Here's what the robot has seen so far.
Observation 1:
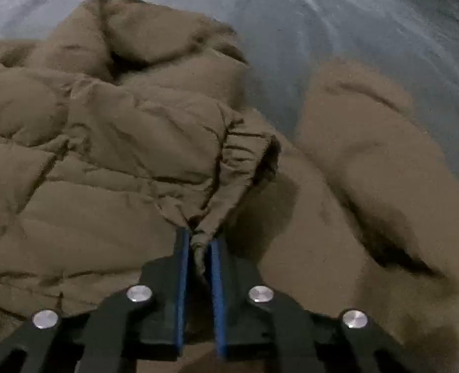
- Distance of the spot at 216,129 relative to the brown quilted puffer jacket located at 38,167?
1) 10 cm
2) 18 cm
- 1
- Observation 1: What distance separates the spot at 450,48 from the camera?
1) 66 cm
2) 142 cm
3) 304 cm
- 1
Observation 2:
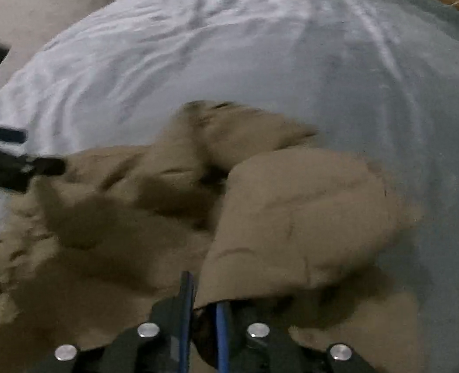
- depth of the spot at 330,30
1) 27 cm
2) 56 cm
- 2
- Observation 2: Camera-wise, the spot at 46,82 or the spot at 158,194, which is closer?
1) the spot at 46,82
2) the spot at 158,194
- 2
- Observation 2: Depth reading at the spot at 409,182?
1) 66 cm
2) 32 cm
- 2
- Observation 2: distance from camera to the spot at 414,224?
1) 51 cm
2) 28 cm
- 2
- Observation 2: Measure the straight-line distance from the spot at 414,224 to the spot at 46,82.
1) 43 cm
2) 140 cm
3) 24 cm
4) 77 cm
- 4
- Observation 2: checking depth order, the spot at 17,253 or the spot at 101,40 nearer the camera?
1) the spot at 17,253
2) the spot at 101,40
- 1
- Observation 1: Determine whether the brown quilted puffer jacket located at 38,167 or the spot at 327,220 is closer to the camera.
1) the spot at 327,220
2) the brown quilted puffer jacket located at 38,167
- 2
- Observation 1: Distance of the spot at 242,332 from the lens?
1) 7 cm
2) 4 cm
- 1
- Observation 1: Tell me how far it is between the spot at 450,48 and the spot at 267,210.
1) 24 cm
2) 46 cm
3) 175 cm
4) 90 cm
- 4
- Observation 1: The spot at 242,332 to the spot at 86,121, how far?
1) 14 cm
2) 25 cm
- 1
